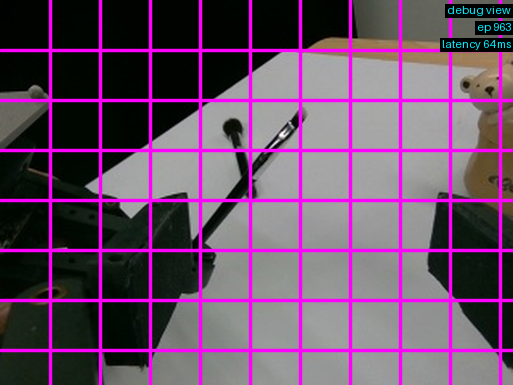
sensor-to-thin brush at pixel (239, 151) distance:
394 millimetres.
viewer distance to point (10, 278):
158 millimetres.
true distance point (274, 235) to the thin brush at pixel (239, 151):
133 millimetres.
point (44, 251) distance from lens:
173 millimetres.
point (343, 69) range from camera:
474 millimetres.
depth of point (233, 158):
406 millimetres.
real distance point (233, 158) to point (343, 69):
208 millimetres.
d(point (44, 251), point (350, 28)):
1610 millimetres.
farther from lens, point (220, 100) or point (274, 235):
Point (220, 100).
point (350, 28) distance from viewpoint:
1500 millimetres.
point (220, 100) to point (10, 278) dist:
427 millimetres.
